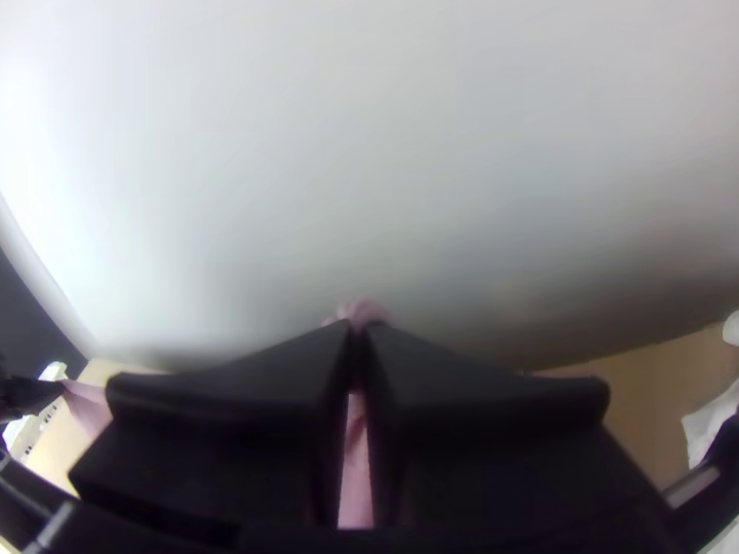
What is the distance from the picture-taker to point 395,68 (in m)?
0.241

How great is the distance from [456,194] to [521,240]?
0.082 m

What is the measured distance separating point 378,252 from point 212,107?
8.93 inches

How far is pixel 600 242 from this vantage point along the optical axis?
11.71 inches

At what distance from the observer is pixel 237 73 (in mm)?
266

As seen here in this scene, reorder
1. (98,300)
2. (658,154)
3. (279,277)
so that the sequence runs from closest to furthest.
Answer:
(658,154) < (279,277) < (98,300)

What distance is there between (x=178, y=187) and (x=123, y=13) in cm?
22.9

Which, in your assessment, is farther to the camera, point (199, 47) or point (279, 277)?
point (279, 277)

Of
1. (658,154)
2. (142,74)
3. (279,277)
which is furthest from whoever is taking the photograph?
(279,277)

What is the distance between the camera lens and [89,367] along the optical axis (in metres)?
0.575

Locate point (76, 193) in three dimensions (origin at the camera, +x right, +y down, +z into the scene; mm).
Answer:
(-513, -128, 445)

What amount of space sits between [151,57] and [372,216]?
0.297 metres

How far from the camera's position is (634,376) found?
0.218m

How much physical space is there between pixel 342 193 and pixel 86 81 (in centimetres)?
38.9

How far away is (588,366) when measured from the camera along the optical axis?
24.8cm

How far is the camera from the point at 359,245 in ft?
1.192

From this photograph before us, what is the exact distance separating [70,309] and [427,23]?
1.204 m

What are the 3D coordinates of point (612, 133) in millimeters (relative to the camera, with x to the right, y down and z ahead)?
(209, -114, 230)

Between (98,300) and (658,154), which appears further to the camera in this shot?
(98,300)

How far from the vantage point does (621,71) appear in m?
0.193

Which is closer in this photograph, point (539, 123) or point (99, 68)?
point (539, 123)

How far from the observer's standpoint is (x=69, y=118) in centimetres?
34.3

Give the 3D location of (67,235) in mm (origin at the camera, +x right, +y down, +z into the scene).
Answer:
(-647, -65, 546)
